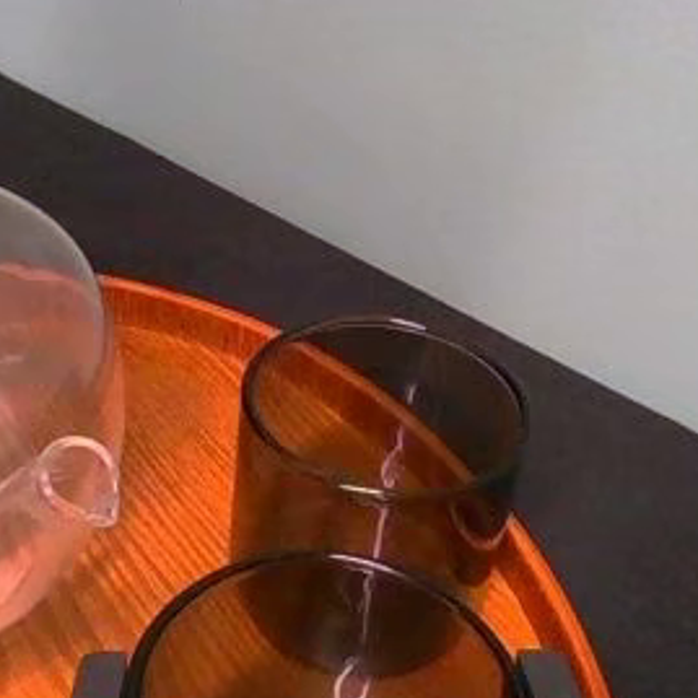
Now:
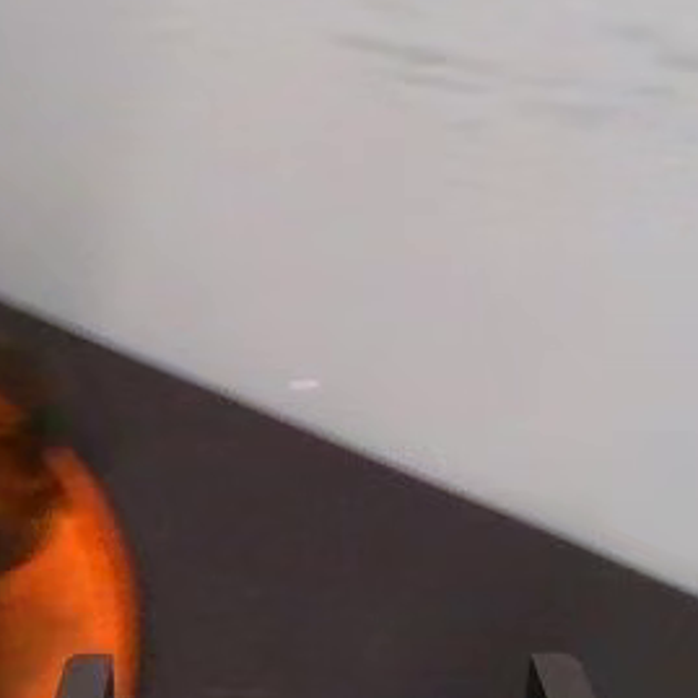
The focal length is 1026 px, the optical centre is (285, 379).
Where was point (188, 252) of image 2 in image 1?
[639, 226]
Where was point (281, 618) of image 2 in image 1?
out of view
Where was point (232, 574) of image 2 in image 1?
out of view
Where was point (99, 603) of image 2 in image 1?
out of view
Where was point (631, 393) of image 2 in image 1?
out of view
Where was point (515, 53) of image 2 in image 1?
out of view
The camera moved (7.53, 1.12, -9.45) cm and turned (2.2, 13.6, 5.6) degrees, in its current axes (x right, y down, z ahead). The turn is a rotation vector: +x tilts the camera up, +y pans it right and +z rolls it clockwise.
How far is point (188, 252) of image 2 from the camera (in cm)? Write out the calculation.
Same point in image 1: (639, 226)
Lens distortion: small
Corrected for the turn = (639, 226) rotated by (-2.2, -13.6, -5.6) degrees = (368, 252)
Shift in x = 368 - 188 = 180 px
Pixels from centre = 368 - 285 = 83 px
Depth = (focal length * move right - pixels from centre * move ahead) / shift = (1026 * 7.53 - 83 * (-9.45)) / 180 = (7725.78 - (-784.35)) / 180 = 8510.13 / 180 = 47.3 cm
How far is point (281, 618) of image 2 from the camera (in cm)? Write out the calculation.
Same point in image 1: out of view, so can't triangulate
Estimated depth ≈ 35.3 cm
